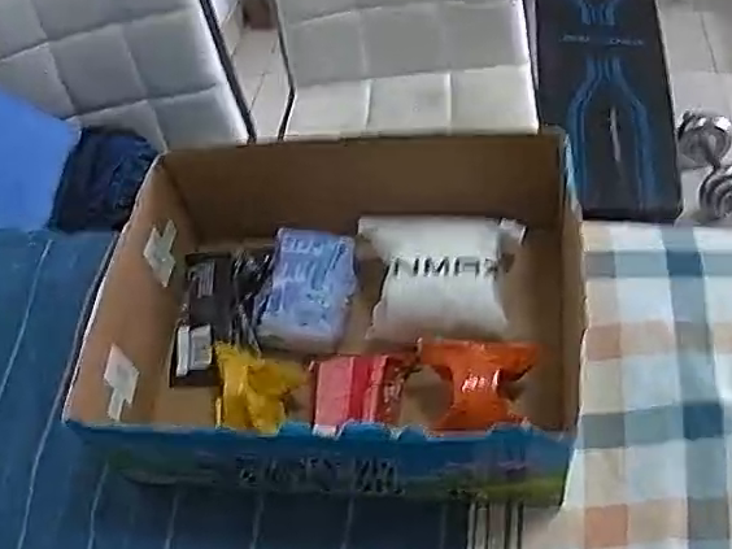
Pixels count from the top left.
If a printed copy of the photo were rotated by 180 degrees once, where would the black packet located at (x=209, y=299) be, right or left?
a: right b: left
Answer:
a
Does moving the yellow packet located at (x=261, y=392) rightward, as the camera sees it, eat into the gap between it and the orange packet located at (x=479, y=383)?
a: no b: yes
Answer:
b
